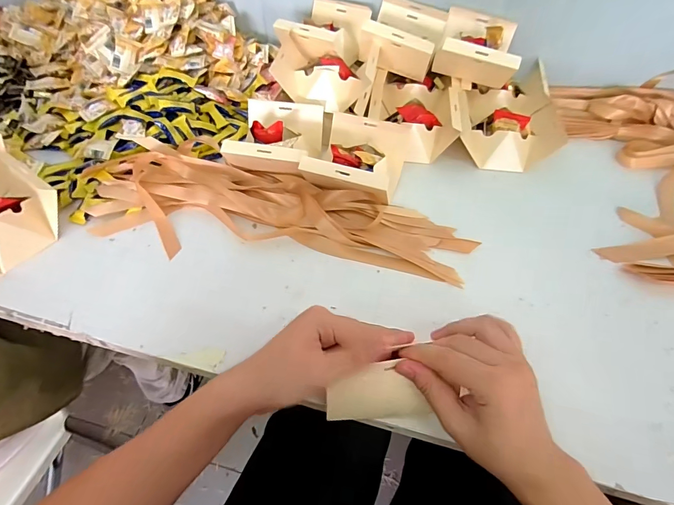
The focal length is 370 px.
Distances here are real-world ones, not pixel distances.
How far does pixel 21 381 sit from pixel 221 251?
399mm

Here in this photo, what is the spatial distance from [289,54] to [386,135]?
8.83 inches

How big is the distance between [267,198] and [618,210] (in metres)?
0.524

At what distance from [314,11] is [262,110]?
273 millimetres

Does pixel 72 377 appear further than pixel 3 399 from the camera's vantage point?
Yes

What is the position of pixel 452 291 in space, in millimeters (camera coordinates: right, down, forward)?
(145, 49, 467)

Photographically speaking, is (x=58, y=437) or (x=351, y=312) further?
(x=58, y=437)

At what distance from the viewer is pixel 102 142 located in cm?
60.8

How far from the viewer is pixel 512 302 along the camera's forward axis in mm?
457

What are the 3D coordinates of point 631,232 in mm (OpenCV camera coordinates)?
(417, -28, 526)

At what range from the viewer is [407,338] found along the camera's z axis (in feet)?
1.179

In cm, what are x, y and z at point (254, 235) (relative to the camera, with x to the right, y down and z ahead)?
(-11.5, -2.4, 51.6)

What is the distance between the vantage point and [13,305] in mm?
450

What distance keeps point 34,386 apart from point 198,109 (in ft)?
1.730

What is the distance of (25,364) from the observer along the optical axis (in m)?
0.587

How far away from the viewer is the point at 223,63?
70.3 cm

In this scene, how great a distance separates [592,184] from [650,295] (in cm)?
20.2

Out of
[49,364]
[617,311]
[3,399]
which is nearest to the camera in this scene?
[617,311]

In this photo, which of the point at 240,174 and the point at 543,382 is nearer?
the point at 543,382

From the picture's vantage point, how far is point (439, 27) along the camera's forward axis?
0.689 metres

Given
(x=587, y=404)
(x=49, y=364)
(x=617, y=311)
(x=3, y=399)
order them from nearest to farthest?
(x=587, y=404), (x=617, y=311), (x=3, y=399), (x=49, y=364)

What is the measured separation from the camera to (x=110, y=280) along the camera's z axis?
0.468m

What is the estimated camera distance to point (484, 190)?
1.948 ft
